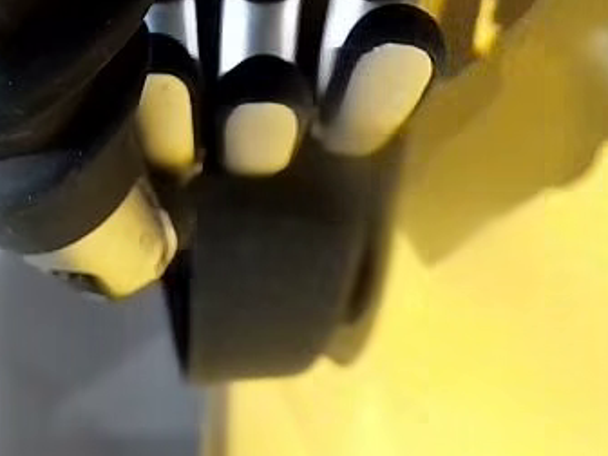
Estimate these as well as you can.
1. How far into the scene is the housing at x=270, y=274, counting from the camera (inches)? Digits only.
5.3
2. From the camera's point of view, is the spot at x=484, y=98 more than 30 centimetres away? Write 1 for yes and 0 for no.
0
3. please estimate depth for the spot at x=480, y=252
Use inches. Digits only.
5.6
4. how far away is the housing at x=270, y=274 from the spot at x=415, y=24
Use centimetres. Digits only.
6.6
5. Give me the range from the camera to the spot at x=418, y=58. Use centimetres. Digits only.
9.8
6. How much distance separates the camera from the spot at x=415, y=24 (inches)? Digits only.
3.7
